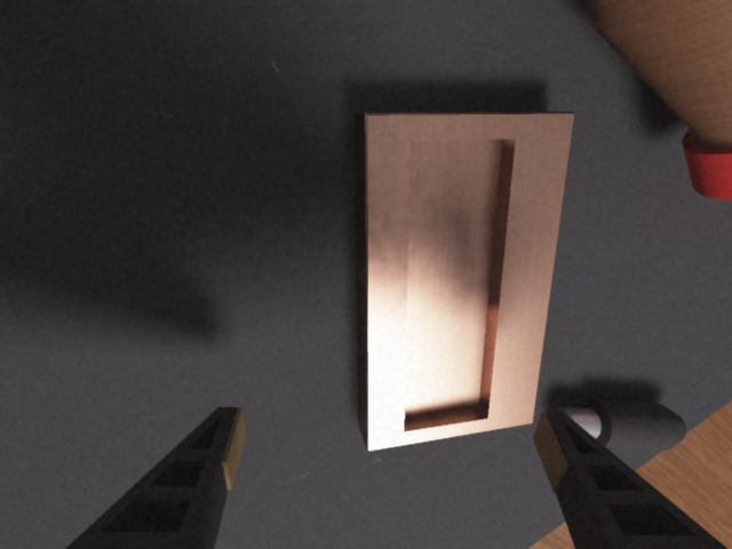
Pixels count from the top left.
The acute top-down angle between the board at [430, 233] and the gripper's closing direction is 88°.
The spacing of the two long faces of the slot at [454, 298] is 2.8 centimeters.
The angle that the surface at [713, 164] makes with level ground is 83°.
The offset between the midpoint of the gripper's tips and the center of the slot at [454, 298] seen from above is 3.3 centimeters.
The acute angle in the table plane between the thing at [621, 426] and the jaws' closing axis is 10°.
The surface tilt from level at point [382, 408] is 0°.
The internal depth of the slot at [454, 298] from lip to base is 0.7 centimeters.
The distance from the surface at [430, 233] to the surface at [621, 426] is 9.7 centimeters.
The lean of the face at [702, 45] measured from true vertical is 27°.
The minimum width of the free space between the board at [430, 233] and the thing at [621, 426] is 1.4 centimeters.
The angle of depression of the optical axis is 67°.
